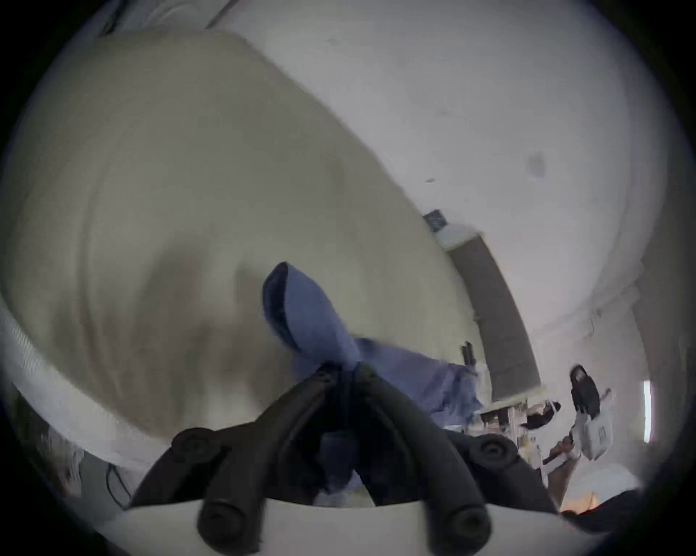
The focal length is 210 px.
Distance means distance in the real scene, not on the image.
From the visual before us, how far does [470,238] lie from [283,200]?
154.5 centimetres

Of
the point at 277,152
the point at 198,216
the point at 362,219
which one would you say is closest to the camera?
the point at 198,216

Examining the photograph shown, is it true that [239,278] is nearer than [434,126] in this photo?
Yes

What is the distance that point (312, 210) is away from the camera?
28.0 cm

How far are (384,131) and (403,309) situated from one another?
0.981 metres

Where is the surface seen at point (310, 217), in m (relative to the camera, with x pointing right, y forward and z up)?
(-0.052, 0.271, 0.084)

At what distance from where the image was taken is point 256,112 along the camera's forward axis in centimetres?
26.3

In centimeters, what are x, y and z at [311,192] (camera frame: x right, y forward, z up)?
(-5.7, 29.7, 13.3)

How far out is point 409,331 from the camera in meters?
0.377

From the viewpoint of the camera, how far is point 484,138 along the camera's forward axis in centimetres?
84.2

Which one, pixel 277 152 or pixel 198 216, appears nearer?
pixel 198 216

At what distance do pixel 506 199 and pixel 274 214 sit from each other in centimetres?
162.8

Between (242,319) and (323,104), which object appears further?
(323,104)

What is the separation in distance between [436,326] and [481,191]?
1144 millimetres

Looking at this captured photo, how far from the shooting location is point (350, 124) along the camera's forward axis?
34.11 inches

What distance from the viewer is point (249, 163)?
0.214 m

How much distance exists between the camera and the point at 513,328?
0.874 metres

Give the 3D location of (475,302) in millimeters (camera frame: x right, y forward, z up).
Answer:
(785, 1113, -144)

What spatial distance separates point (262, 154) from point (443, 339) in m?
0.620

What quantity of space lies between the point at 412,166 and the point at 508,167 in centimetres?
69.2

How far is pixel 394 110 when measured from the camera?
800 mm

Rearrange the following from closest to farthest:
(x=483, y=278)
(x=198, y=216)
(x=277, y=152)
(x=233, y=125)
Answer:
(x=198, y=216) → (x=233, y=125) → (x=277, y=152) → (x=483, y=278)

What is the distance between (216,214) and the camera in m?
0.159
